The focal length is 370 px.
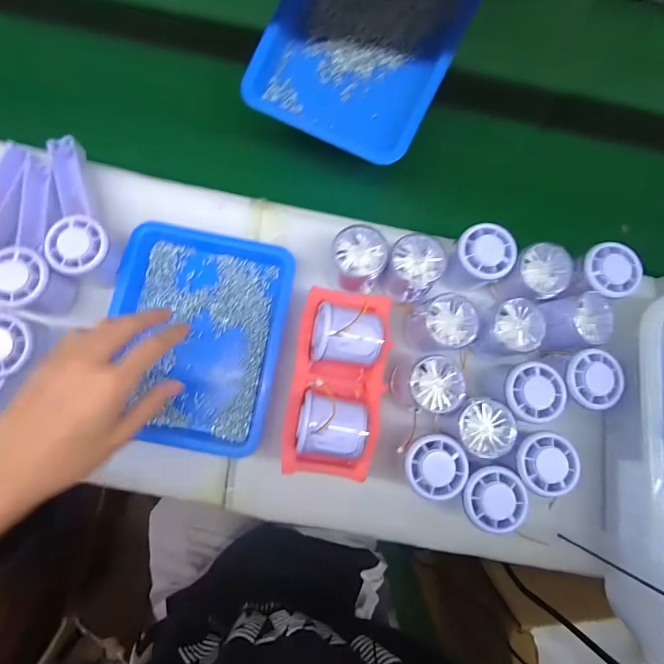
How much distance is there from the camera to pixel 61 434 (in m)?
0.233

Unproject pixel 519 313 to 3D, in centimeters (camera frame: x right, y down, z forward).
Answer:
(18.2, -1.9, 37.2)

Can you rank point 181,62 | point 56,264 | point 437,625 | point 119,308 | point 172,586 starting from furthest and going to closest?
point 181,62, point 437,625, point 172,586, point 119,308, point 56,264

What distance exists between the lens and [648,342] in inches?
13.84

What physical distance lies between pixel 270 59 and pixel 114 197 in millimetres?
220

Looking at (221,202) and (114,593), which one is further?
(114,593)

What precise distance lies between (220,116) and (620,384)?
128.8 centimetres

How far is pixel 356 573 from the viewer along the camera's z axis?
1.752 ft

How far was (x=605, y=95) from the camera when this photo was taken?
2.035 feet

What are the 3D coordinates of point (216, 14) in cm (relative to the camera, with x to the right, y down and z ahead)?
(-26.3, -71.6, 79.4)

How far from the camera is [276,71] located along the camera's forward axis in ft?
1.213

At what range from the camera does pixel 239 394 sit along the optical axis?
38.1 cm

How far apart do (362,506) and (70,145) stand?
0.491m

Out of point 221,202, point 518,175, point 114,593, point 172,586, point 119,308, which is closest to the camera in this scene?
point 119,308

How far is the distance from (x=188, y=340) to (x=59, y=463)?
0.543ft

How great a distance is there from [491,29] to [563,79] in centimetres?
18.2

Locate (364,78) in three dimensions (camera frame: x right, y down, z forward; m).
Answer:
(0.032, -0.258, 0.370)

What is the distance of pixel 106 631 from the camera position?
79.9 centimetres

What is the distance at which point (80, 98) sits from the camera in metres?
1.098

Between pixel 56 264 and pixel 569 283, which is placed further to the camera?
pixel 569 283

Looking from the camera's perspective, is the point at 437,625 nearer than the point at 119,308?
No

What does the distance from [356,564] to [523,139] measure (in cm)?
81.6

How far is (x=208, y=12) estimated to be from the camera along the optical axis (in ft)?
2.585
